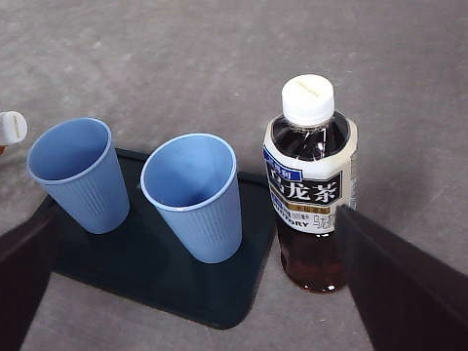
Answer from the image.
**Sideways, where's the bottle at pixel (309, 150) compared to the fingertips in centimetres?**
6.8 cm right

**How far away along the pointing direction is the bottle at pixel (309, 150) from the gripper fingertips in centimetres?**
13.8 cm

**I need to line up with the dark tray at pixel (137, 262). How far sideways in centimetres?**
5.8 cm left

**How much more must the gripper move forward for its fingers to be level with the dark tray in centimetres?**
24.5 cm

